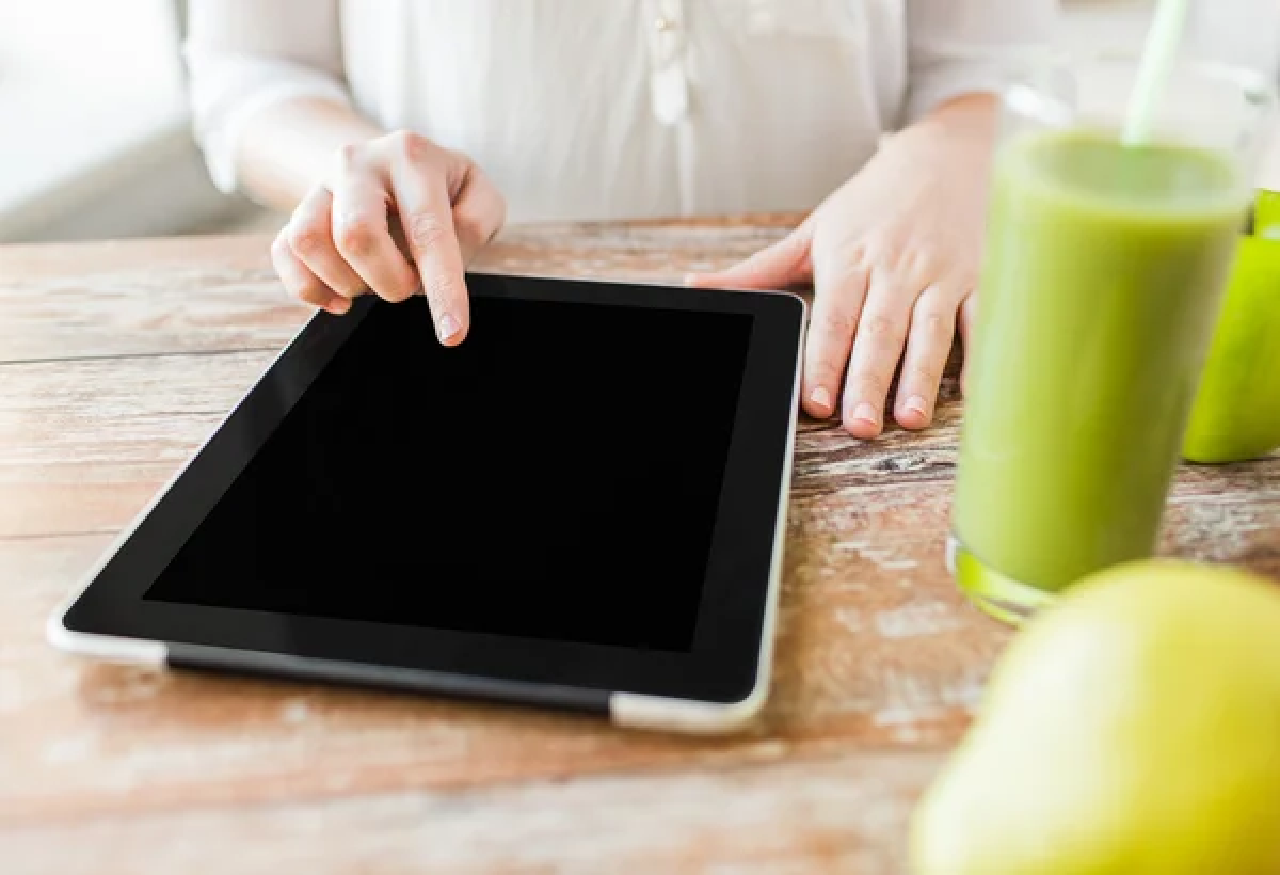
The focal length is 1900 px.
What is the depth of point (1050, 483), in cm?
49.9
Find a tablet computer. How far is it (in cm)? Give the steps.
Location: (485, 504)
Edges: (56, 613), (786, 459)
Size in the image = √((786 - 56)² + (613 - 459)²) = 746 px
Actual size ≈ 21.0 cm
Depth = focal length × actual size / size in the image = 1900 × 21.0 / 746 = 53.5 cm
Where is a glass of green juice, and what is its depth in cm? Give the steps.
Location: (1093, 321)
Edges: (1016, 619), (1178, 65)
Size in the image = √((1178 - 1016)² + (619 - 65)²) = 577 px
Actual size ≈ 14.7 cm
Depth = focal length × actual size / size in the image = 1900 × 14.7 / 577 = 48.4 cm
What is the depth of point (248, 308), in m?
0.676
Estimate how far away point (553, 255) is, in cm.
71.1
